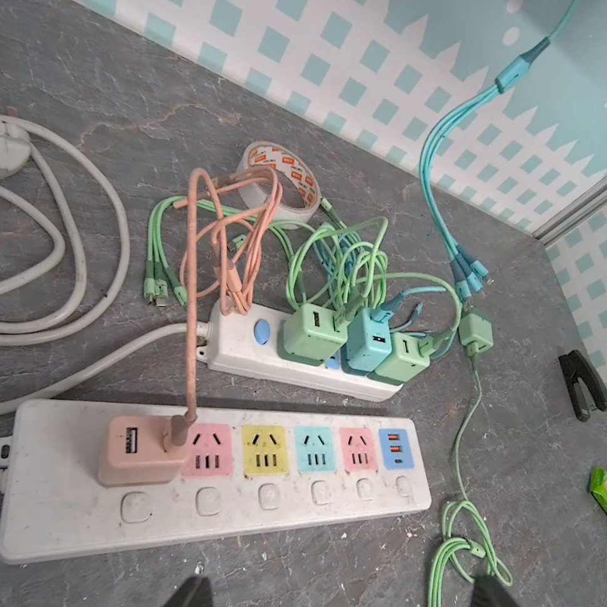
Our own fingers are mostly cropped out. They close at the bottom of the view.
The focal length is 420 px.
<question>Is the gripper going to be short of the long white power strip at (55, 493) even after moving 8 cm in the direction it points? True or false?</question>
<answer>true</answer>
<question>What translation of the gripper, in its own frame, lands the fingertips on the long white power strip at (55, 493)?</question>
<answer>14.7 cm left, 6.7 cm down, 10.5 cm forward</answer>
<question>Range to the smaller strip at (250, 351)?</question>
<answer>approximately 32.4 cm</answer>
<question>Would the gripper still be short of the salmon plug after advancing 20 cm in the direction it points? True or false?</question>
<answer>false</answer>
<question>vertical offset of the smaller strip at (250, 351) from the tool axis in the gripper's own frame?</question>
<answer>5.0 cm down</answer>
